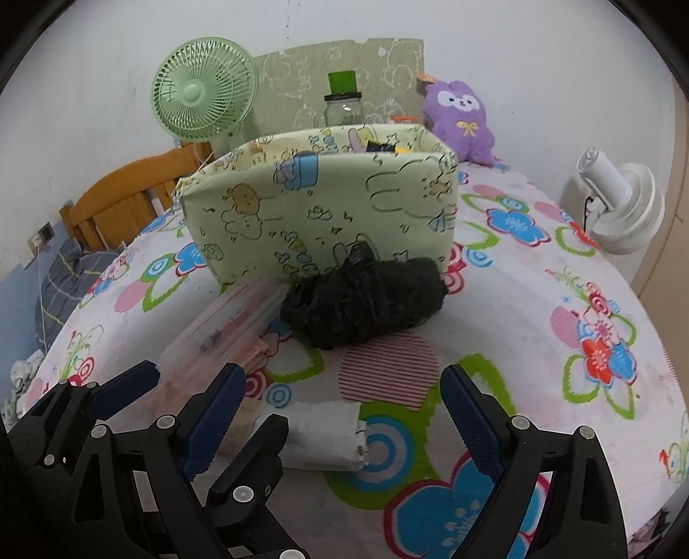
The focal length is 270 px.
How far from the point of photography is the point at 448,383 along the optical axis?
0.103 metres

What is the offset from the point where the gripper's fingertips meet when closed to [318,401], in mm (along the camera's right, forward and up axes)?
(-15, 8, -22)

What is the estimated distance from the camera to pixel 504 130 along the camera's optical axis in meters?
0.475

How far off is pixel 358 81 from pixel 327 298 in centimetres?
57.3

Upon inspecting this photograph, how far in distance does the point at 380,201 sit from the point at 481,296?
0.333ft

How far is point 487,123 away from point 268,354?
2.230ft

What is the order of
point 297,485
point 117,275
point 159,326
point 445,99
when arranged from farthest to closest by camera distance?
1. point 445,99
2. point 117,275
3. point 159,326
4. point 297,485

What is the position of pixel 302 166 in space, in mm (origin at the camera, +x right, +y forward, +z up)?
(-23, 138, 73)

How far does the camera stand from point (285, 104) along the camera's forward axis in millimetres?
501

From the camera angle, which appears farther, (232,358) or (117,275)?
(117,275)

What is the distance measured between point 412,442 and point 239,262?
172 mm

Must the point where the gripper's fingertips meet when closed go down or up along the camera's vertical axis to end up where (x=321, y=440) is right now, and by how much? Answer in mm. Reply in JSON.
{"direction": "down", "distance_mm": 29}

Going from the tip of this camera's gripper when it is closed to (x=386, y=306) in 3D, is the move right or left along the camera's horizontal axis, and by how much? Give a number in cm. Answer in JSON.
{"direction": "right", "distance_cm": 2.4}

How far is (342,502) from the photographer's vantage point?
0.312 ft

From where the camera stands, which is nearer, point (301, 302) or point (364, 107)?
point (301, 302)

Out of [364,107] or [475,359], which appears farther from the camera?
[364,107]

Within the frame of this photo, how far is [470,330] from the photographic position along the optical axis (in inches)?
6.21

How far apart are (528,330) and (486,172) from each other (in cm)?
36.1

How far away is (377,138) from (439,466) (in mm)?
286

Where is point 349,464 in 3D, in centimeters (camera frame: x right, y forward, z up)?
(0.3, 9.7, -7.2)

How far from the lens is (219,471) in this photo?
0.350 feet

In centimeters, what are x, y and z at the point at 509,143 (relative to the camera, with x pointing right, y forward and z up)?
(42.4, 49.3, 38.4)

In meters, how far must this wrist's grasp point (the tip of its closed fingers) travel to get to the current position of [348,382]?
0.019

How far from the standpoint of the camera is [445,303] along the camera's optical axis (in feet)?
0.581

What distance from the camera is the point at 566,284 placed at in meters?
0.172

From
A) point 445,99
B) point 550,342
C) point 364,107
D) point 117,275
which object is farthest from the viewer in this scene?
point 364,107

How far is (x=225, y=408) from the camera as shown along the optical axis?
0.290 feet
